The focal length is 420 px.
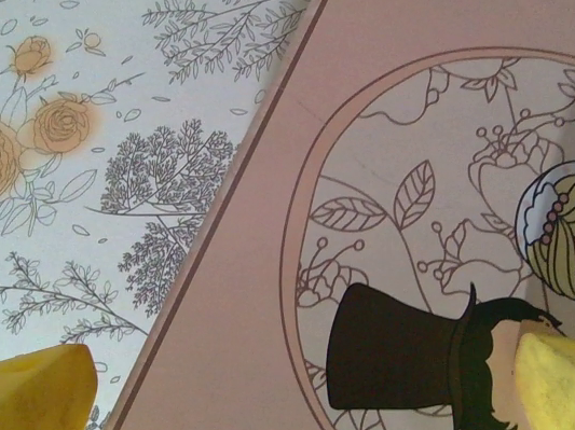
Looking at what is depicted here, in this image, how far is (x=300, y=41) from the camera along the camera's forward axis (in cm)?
10.6

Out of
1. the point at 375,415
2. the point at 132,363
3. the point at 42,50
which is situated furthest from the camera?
the point at 42,50

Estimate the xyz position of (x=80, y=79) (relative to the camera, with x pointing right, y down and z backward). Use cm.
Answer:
(-9.9, -6.5, -19.9)

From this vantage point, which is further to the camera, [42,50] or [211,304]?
[42,50]

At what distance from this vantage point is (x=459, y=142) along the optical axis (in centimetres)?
10.0

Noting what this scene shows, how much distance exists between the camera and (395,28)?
103 millimetres

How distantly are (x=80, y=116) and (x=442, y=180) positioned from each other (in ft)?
0.56

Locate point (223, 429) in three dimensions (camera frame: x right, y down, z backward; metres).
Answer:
(-0.014, 0.048, -0.094)

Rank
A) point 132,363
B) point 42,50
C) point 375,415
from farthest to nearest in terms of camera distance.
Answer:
point 42,50 > point 132,363 > point 375,415

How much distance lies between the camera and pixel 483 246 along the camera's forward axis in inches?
3.79

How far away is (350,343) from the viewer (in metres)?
0.10

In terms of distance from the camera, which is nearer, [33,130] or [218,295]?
[218,295]

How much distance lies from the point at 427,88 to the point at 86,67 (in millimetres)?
168

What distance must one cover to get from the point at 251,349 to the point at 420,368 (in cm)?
3.8

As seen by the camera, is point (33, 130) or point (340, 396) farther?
point (33, 130)

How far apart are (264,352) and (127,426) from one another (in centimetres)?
3.6

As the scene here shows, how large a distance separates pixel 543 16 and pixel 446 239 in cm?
6.3

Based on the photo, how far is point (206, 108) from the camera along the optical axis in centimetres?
19.4

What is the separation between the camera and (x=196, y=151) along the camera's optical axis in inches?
7.55

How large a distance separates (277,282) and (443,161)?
4.9 centimetres

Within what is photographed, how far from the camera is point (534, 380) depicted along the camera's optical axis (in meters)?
0.09

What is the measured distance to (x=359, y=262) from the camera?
9.7 centimetres

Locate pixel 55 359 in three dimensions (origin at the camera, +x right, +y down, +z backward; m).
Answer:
(-0.046, 0.029, -0.084)
